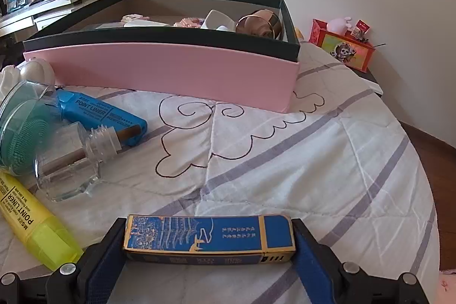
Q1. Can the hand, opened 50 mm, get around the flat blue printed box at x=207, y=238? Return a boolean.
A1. true

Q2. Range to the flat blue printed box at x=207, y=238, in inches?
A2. 3.8 in

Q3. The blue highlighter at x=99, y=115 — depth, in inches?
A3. 6.0 in

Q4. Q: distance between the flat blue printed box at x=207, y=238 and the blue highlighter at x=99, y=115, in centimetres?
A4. 11.7 cm

